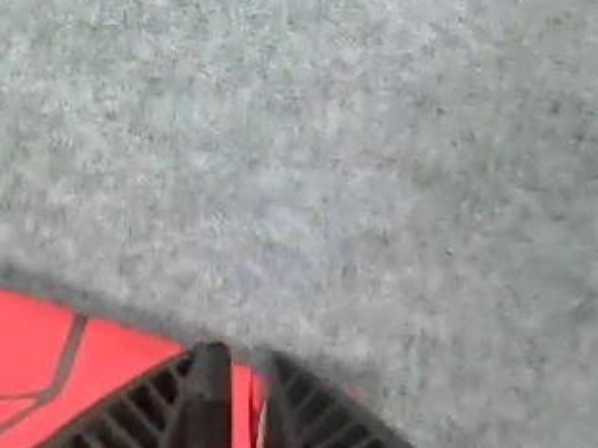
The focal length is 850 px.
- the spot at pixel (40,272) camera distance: 267mm
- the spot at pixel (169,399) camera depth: 126mm
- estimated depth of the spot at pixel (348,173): 280mm
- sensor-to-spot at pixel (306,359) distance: 273mm
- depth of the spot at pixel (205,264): 273mm
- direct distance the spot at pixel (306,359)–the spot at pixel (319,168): 62mm
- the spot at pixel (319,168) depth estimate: 280mm
